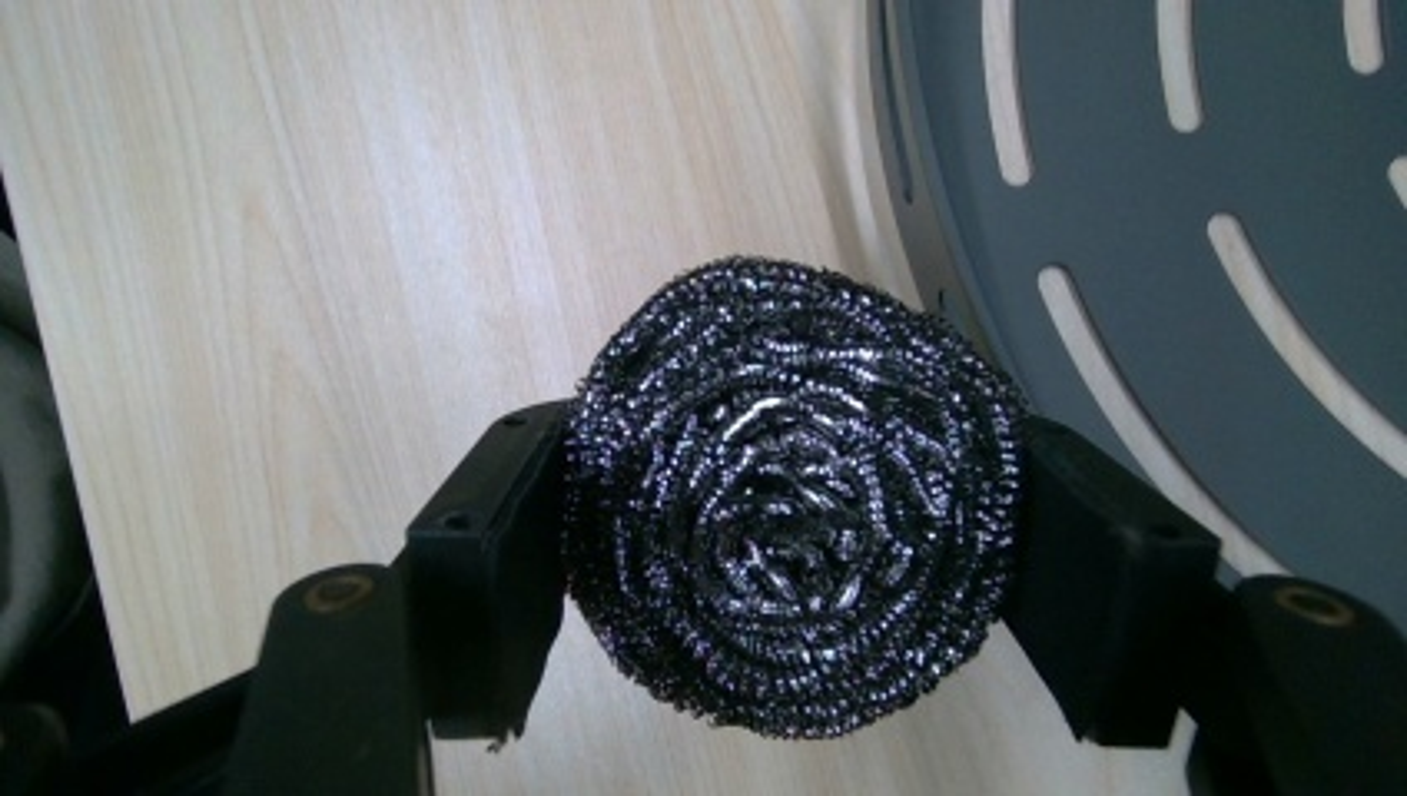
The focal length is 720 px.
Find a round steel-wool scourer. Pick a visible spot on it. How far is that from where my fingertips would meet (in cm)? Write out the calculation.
Where the fingertips would meet: at (759, 439), depth ≈ 11.2 cm
Round steel-wool scourer: at (794, 422), depth ≈ 6.6 cm
Ahead = object depth - fingertip depth = 6.6 - 11.2 = -4.6 cm
Right of the fingertips ≈ 0.0 cm
Down from the fingertips ≈ -0.4 cm
Straight-line distance = sqrt(ahead^2 + right^2 + down^2) = sqrt((-4.6)^2 + 0.0^2 + (-0.4)^2) = 4.6 cm
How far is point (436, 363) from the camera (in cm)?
18.9
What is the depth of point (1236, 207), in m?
0.17
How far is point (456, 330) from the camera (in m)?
0.19
